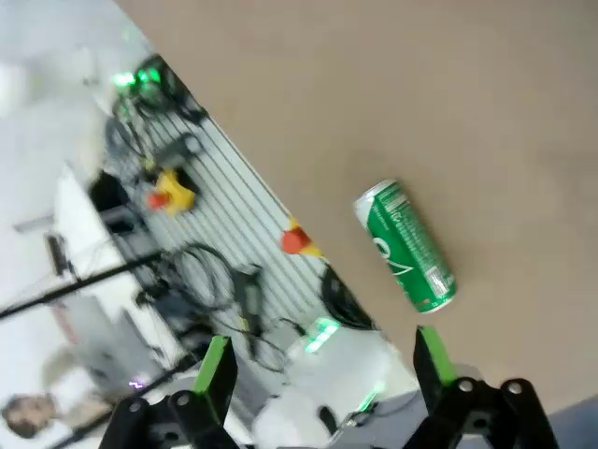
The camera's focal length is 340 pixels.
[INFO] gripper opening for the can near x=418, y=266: 0.05 m
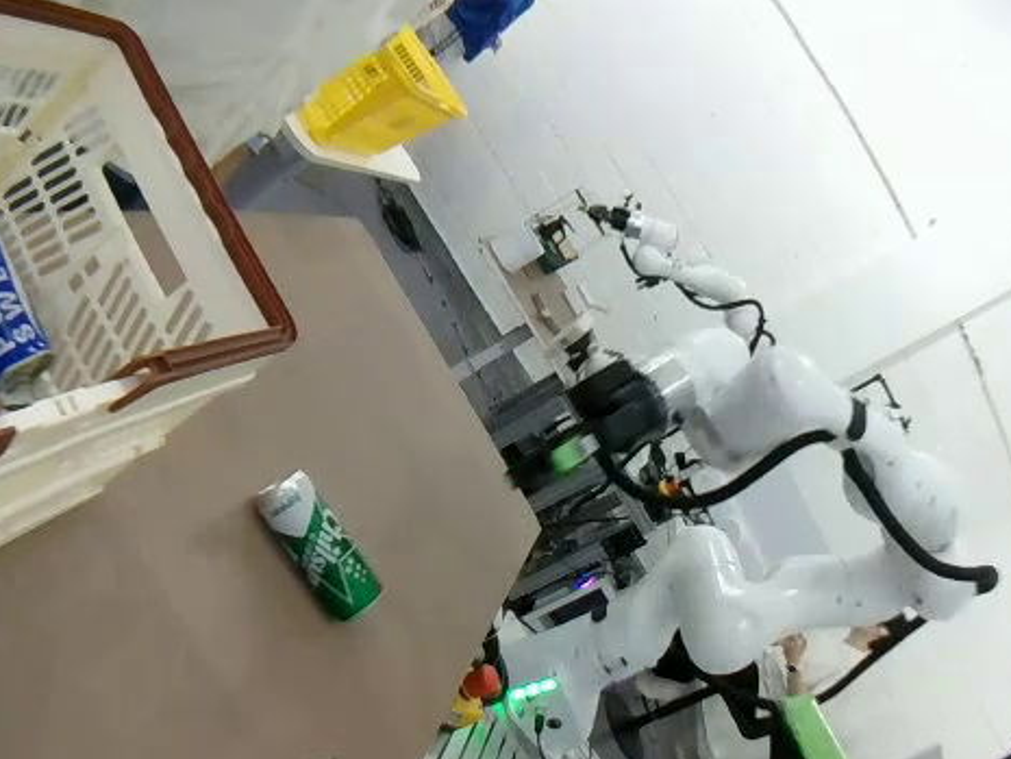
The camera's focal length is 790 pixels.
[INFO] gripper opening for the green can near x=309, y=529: 0.05 m
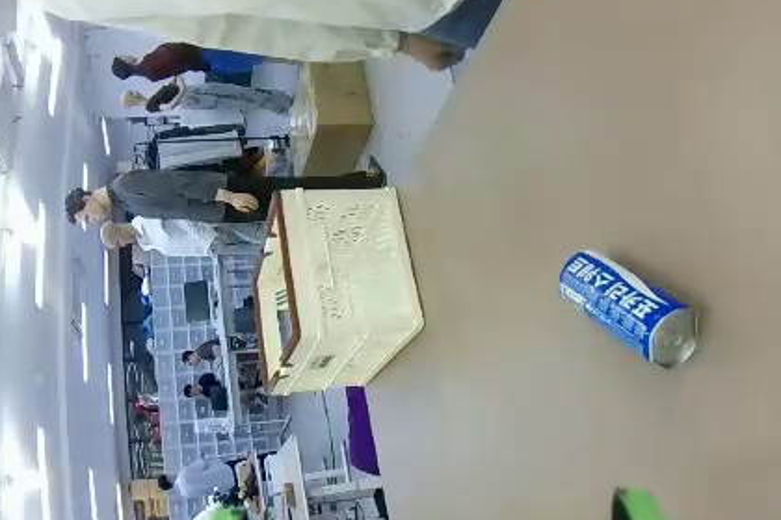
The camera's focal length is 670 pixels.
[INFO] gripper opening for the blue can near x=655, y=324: 0.04 m
